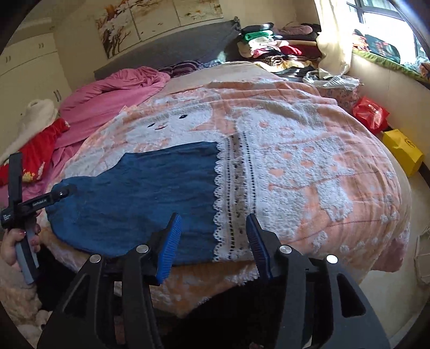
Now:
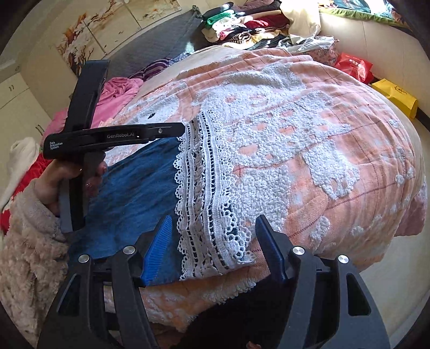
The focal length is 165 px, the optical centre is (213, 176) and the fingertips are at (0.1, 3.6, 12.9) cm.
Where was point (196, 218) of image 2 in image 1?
[238, 215]
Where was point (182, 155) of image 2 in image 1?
[223, 163]
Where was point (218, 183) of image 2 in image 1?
[258, 192]
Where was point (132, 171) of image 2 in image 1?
[166, 164]
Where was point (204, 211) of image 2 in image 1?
[248, 210]
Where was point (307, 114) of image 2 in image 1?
[323, 154]
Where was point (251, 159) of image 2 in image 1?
[278, 180]
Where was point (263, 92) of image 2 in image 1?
[291, 126]
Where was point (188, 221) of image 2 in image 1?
[229, 217]
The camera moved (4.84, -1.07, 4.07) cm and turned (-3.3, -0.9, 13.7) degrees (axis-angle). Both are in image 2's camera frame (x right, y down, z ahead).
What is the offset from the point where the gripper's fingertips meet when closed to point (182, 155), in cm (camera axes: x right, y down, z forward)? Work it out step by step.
Same point in image 1: (223, 163)
Lens distortion: small
Without the rotation = (223, 163) rotated by (3.3, 0.9, -13.7) degrees = (221, 151)
Shift in x = 221 - 182 = 39 px
Pixels from centre = 221 - 213 = 8 px
Depth = (focal length · move right - pixels from centre · move ahead) / shift = (165 · 4.84 - 8 · 4.07) / 39 = (798.6 - 32.56) / 39 = 766.04 / 39 = 19.6 cm
Right of the camera = (x - centre x) · depth / focal length = (182 - 213) · 19.6 / 165 = -3.7 cm
Down from the camera = (y - centre y) · depth / focal length = (155 - 176) · 19.6 / 165 = -2.5 cm
From the fingertips = (right, down, depth) - fingertips = (-3.7, -2.5, 19.6) - (0.1, 3.6, 12.9) = (-3.8, -6.1, 6.7) cm
Would the fingertips close on that exact spot? no
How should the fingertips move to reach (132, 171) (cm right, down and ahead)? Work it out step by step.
Same point in image 1: (166, 164)
Lens distortion: too large to triangulate
Depth by eye ≈ 24.6 cm
Right of the camera ≈ -13.2 cm
Down from the camera ≈ -0.9 cm
From the fingertips = (right, down, depth) - fingertips = (-13.2, -0.9, 24.6) - (0.1, 3.6, 12.9) = (-13.3, -4.5, 11.7) cm
Would the fingertips close on that exact spot? no
